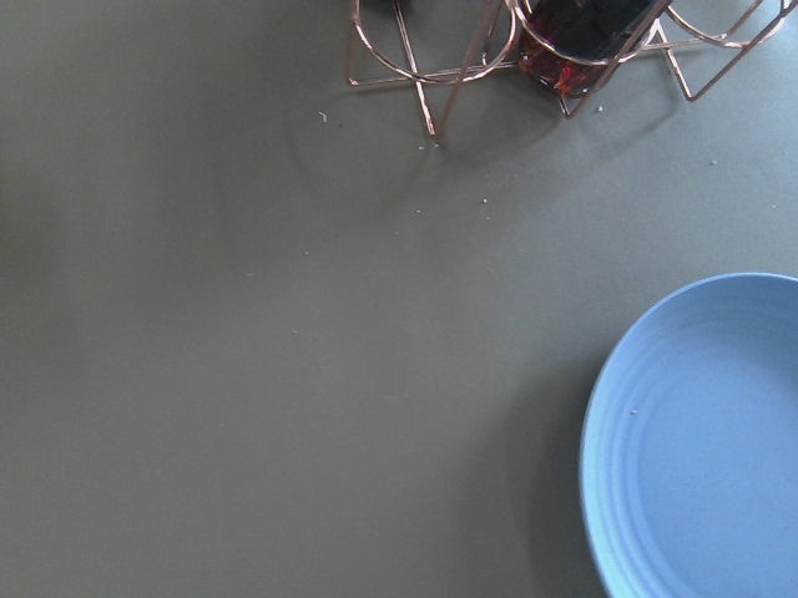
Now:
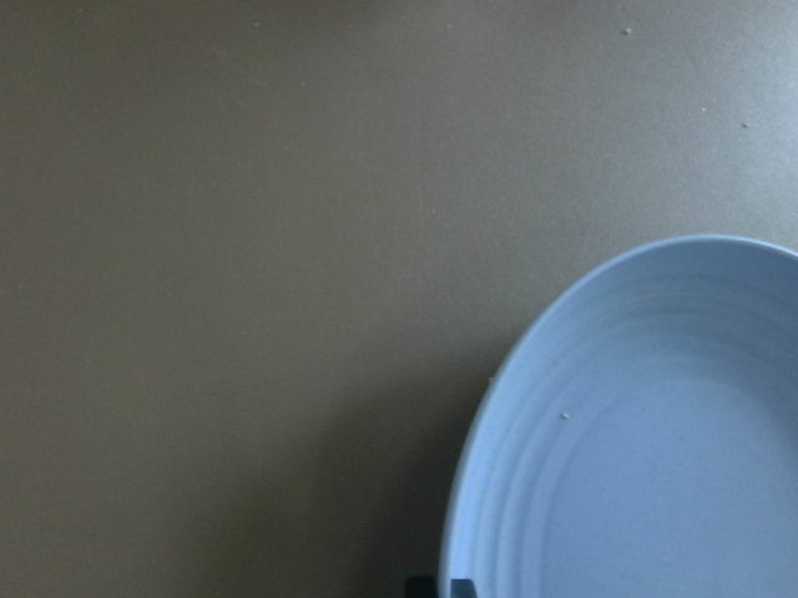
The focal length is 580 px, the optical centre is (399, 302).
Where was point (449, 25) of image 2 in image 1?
[614, 171]
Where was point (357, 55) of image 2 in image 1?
[563, 206]
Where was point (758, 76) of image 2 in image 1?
out of view
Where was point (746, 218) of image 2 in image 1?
out of view
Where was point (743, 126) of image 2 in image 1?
out of view
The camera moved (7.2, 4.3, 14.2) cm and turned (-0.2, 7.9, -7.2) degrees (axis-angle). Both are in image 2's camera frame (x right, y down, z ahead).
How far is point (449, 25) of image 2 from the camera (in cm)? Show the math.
Same point in image 1: (614, 171)
Lens distortion: small
Corrected for the turn = (614, 171) rotated by (0.2, -7.9, 7.2) degrees = (541, 196)
Shift in y = 196 − 25 = 171 px
Pixels from centre = 196 − 302 = -106 px
Depth = (focal length × move down − pixels from centre × move ahead) ÷ shift = (580 × 4.3 − (-106) × 14.2) ÷ 171 = (2494 − (-1505.2)) ÷ 171 = 3999.2 ÷ 171 = 23.4 cm
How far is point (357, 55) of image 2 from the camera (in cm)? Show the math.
Same point in image 1: (563, 206)
Lens distortion: small
Corrected for the turn = (563, 206) rotated by (0.2, -7.9, 7.2) degrees = (490, 223)
Shift in y = 223 − 55 = 168 px
Pixels from centre = 223 − 302 = -79 px
Depth = (focal length × move down − pixels from centre × move ahead) ÷ shift = (580 × 4.3 − (-79) × 14.2) ÷ 168 = (2494 − (-1121.8)) ÷ 168 = 3615.8 ÷ 168 = 21.5 cm
